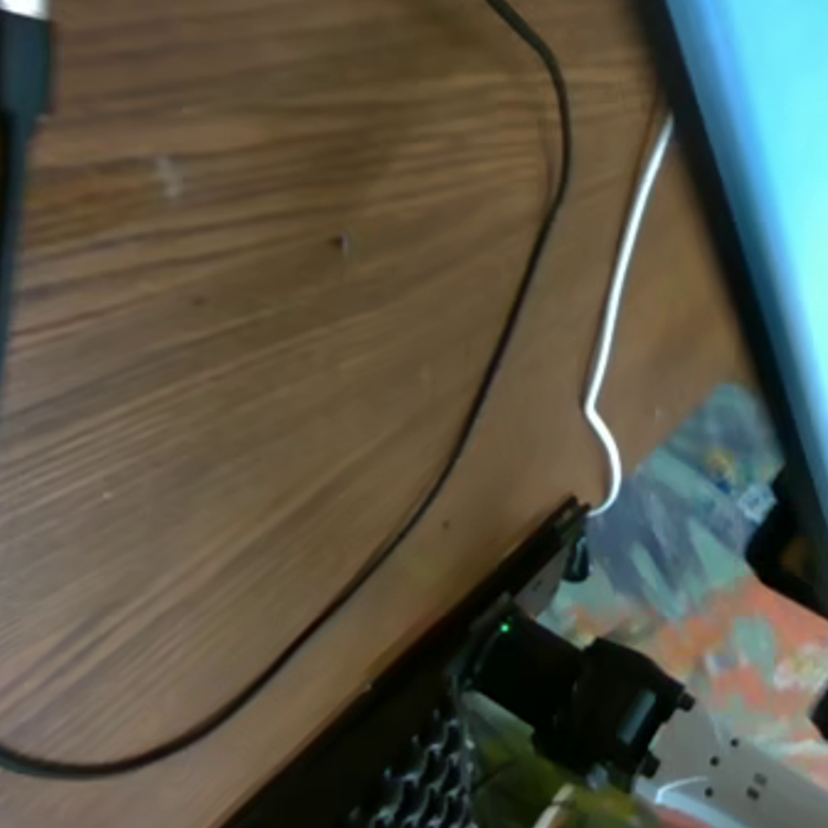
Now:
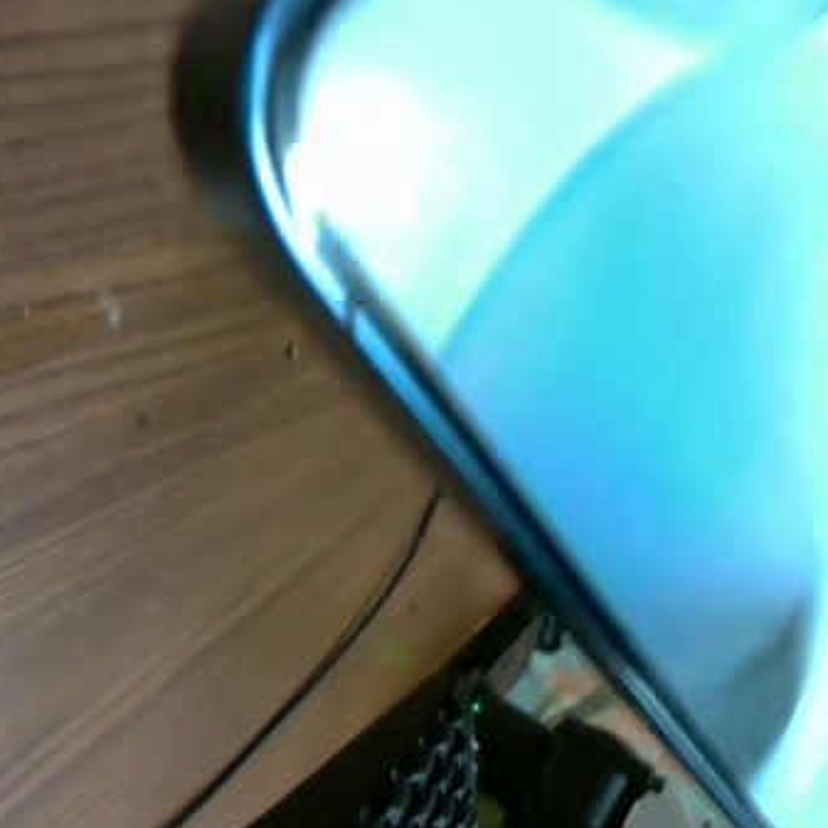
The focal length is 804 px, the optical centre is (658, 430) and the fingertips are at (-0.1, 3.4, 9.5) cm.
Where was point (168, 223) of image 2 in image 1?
[225, 92]
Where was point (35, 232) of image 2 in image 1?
[100, 89]
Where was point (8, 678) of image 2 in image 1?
[72, 551]
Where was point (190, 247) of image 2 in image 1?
[246, 121]
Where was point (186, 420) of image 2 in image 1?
[239, 306]
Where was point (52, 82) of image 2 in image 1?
out of view
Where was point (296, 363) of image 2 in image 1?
[346, 257]
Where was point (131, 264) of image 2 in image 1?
[189, 133]
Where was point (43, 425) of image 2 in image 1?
[104, 295]
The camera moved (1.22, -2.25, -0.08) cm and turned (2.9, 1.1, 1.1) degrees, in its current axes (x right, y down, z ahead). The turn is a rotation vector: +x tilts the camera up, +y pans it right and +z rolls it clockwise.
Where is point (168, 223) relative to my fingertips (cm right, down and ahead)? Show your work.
Match in image 1: (225, 92)
Lens distortion: small
With the camera's turn undone = (225, 92) rotated by (-2.9, -1.1, -1.1) degrees = (208, 144)
Disparity in y = 144 - 223 = -79 px
Pixels from centre = 144 - 430 = -286 px
Depth = (focal length * move down - pixels from centre * move ahead) / disparity = (804 * (-2.25) - (-286) * (-0.08)) / (-79) = (-1809 - 22.88) / (-79) = -1831.88 / (-79) = 23.2 cm
Right of the camera: about -14.3 cm
Down from the camera: about -6.1 cm
From the fingertips = (right, down, depth) - fingertips = (-14.3, -6.1, 23.2) - (-0.1, 3.4, 9.5) = (-14.2, -9.5, 13.7) cm
Would closing now pinch that exact spot? no
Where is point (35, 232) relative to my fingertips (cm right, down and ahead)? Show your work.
Match in image 1: (100, 89)
Lens distortion: small
With the camera's turn undone = (100, 89) rotated by (-2.9, -1.1, -1.1) degrees = (82, 143)
Disparity in y = 143 - 232 = -89 px
Pixels from centre = 143 - 430 = -287 px
Depth = (focal length * move down - pixels from centre * move ahead) / disparity = (804 * (-2.25) - (-287) * (-0.08)) / (-89) = (-1809 - 22.96) / (-89) = -1831.96 / (-89) = 20.6 cm
Right of the camera: about -16.2 cm
Down from the camera: about -5.1 cm
From the fingertips = (right, down, depth) - fingertips = (-16.2, -5.1, 20.6) - (-0.1, 3.4, 9.5) = (-16.1, -8.5, 11.1) cm
Would closing now pinch that exact spot? no
